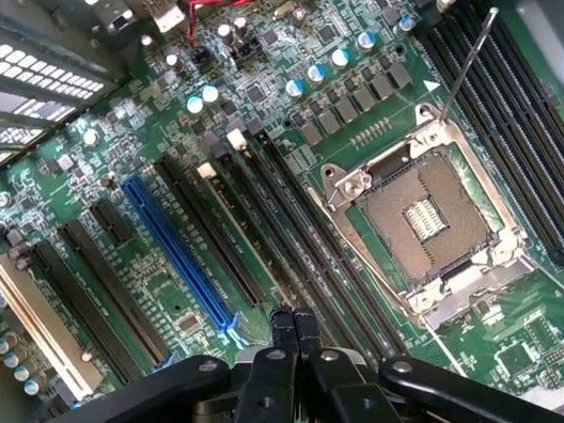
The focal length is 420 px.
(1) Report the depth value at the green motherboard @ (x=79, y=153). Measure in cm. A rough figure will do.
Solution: 21 cm
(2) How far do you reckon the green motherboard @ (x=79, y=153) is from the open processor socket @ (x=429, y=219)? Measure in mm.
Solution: 185 mm
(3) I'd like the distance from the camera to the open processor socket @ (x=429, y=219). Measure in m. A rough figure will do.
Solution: 0.22 m
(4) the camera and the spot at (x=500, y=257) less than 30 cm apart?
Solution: Yes
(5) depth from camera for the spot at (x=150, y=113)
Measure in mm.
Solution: 212 mm
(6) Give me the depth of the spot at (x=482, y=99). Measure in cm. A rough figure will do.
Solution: 21 cm
